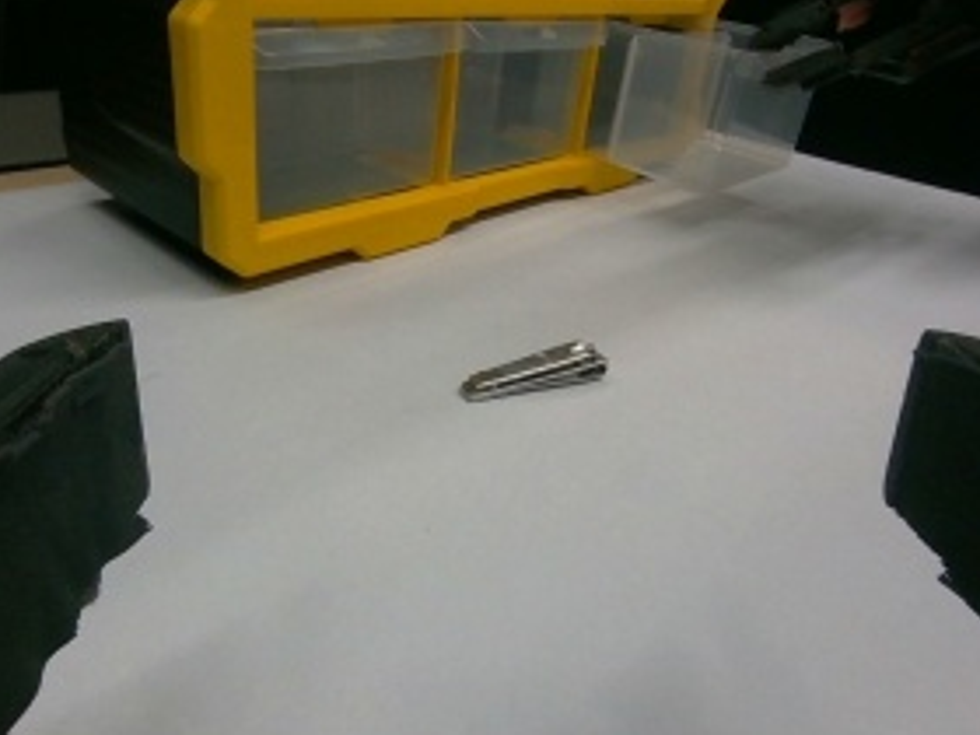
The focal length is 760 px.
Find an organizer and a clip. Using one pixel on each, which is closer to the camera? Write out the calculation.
Organizer: at (348, 71), depth ≈ 33.2 cm
Clip: at (565, 365), depth ≈ 28.1 cm
Depths: 28.1 < 33.2
Answer: clip
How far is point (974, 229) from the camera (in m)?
0.498
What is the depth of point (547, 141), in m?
0.459
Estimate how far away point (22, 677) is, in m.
0.071
